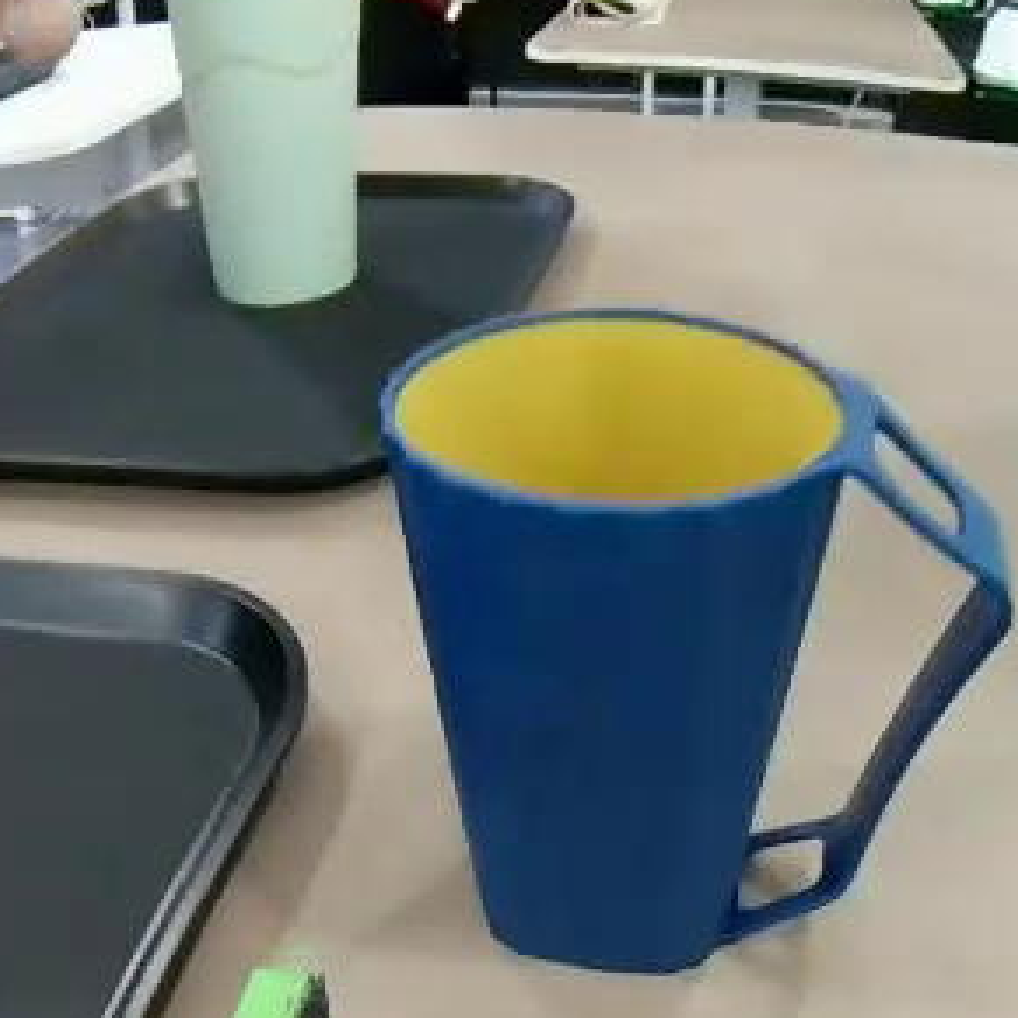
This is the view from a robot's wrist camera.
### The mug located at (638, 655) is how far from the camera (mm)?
194mm

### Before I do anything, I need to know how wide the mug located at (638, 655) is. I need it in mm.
101mm

